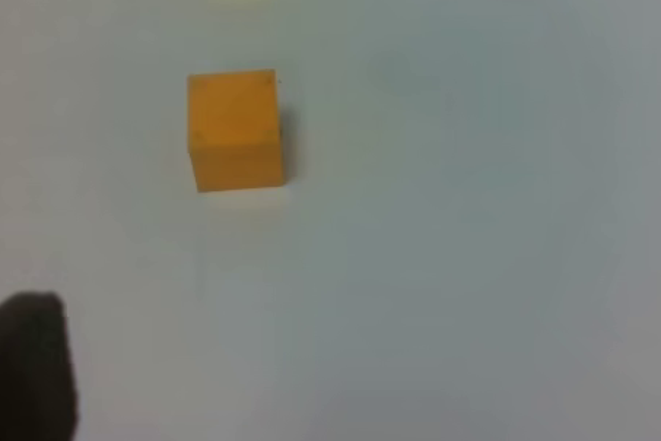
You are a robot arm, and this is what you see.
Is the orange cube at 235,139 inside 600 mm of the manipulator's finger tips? Yep
